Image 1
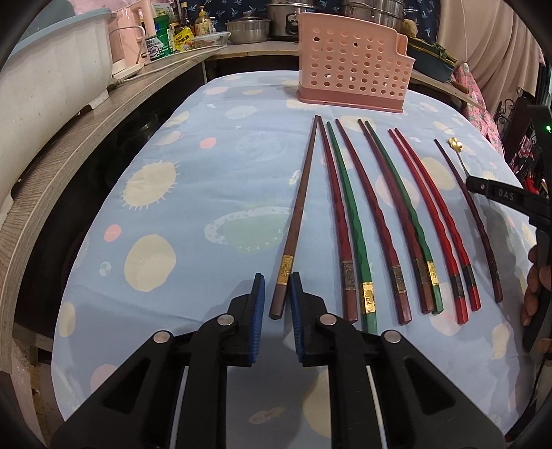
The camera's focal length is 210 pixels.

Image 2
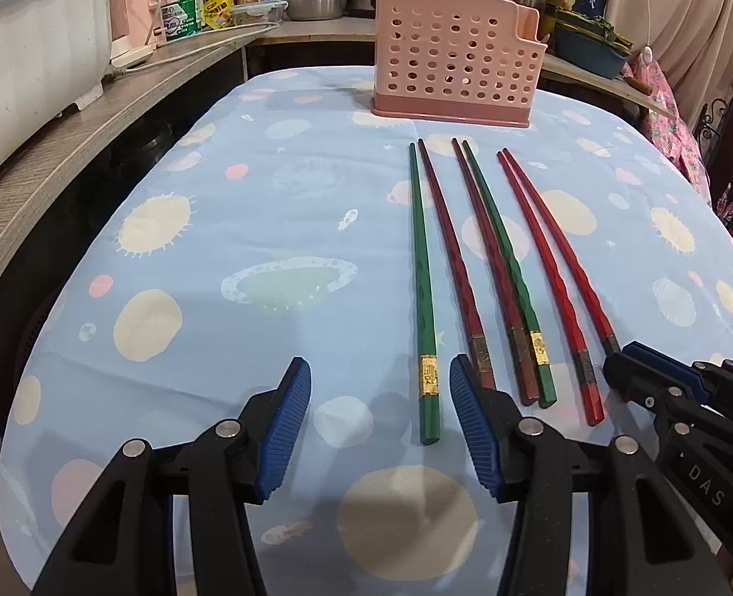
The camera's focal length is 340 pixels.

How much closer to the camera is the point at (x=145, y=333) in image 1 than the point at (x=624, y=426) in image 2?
2.2 cm.

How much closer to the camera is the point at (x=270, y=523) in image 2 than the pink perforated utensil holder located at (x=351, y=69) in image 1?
13.1 cm.

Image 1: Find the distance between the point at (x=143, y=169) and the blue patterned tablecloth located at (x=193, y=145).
6.5 cm.

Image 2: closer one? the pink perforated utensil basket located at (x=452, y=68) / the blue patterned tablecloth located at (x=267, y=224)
The blue patterned tablecloth.

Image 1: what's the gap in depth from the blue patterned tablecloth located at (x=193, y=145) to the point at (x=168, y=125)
4.0 cm.

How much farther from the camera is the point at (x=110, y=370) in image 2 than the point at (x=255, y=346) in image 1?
7.4 cm.

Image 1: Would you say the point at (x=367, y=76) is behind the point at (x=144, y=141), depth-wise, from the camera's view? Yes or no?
No.

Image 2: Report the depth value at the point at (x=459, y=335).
16.3 cm.

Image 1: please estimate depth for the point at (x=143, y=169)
20.0 cm.

